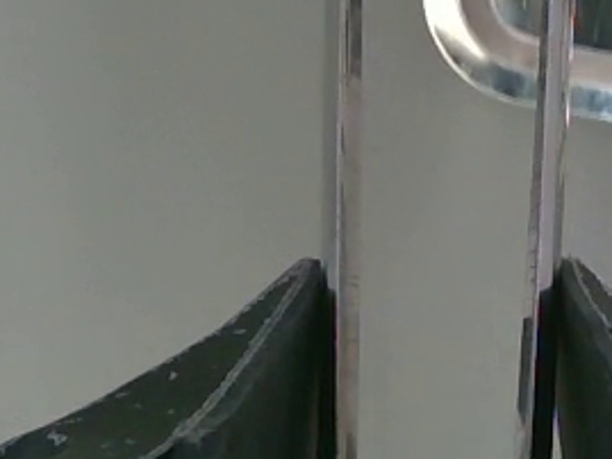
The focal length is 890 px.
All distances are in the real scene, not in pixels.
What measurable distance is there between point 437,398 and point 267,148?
10.7 cm

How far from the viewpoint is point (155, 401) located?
0.092 m

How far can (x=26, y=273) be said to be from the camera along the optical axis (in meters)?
0.340

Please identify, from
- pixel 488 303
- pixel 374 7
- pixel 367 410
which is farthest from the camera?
pixel 367 410

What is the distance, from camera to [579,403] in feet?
0.358

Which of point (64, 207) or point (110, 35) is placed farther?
point (64, 207)

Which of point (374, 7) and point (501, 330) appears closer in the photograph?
point (374, 7)

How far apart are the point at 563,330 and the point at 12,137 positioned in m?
0.248

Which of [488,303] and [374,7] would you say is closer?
[374,7]

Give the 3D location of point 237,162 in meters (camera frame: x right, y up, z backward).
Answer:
(-0.022, 0.023, -0.310)

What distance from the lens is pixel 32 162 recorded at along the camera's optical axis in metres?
0.326

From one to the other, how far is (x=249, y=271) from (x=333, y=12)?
9.5 cm

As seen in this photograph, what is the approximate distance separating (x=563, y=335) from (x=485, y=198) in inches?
6.93

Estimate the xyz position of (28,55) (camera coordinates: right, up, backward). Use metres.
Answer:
(-0.092, 0.059, -0.315)

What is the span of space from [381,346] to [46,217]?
0.125m

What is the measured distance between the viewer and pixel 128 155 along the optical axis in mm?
318

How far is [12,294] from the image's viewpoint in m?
0.343

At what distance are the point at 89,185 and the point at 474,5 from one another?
0.146 metres

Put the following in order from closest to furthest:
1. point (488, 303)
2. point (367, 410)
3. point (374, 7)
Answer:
1. point (374, 7)
2. point (488, 303)
3. point (367, 410)

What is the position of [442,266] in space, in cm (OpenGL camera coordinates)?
(4.7, -1.3, -30.5)

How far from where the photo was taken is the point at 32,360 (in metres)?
0.349

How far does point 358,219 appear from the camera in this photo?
1.002ft

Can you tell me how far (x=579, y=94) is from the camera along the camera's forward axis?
0.889 feet
